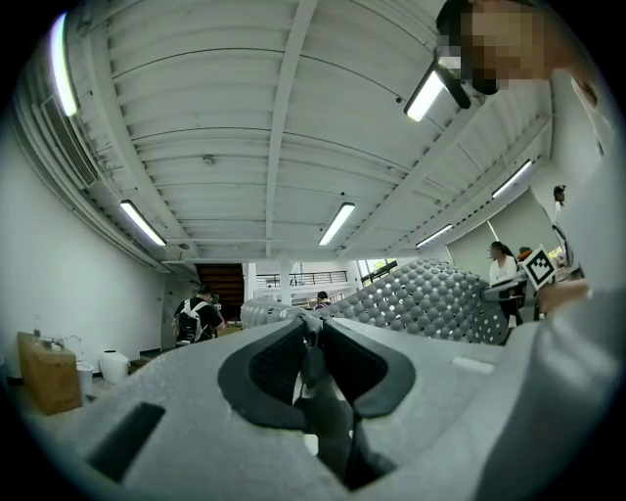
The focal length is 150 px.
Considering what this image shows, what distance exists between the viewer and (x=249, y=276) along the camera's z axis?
11.514 ft

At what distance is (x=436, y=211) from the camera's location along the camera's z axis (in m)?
2.837

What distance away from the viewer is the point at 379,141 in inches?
54.61

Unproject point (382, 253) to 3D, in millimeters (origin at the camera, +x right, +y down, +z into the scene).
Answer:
(2197, 232, 4291)

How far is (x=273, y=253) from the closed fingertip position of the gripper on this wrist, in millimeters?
3498

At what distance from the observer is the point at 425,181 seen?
6.466 ft

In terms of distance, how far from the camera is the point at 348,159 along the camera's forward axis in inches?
62.68

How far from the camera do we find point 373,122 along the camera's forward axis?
1189 millimetres

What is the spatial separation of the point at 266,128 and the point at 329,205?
1458mm

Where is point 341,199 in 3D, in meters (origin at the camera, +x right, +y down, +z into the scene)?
(0.472, -0.742, 2.226)

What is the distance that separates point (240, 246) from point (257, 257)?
1.593 feet

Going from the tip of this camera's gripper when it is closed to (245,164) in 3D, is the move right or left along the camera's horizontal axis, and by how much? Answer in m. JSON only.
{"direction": "left", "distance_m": 0.764}

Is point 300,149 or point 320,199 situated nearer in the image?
point 300,149

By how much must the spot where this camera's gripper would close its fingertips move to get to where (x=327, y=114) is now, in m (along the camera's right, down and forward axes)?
(0.138, -1.291, 1.004)

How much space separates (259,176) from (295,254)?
2278 millimetres

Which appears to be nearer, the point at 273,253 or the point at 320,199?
the point at 320,199

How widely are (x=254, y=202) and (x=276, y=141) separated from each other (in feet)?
3.461

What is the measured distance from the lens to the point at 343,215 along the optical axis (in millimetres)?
2076

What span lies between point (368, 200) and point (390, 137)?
3.537 ft

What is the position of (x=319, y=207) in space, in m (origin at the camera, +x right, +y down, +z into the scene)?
(0.126, -0.630, 2.366)

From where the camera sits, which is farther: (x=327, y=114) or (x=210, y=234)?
(x=210, y=234)

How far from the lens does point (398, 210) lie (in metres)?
2.694

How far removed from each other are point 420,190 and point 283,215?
244.0 cm

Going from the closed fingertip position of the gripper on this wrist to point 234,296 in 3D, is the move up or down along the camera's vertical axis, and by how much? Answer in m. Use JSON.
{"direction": "down", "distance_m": 1.427}

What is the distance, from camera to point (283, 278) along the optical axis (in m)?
3.330

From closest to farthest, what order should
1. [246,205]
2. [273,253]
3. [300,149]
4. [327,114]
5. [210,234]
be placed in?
[327,114], [300,149], [246,205], [210,234], [273,253]

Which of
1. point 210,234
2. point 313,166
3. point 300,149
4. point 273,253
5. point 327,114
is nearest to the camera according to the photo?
point 327,114
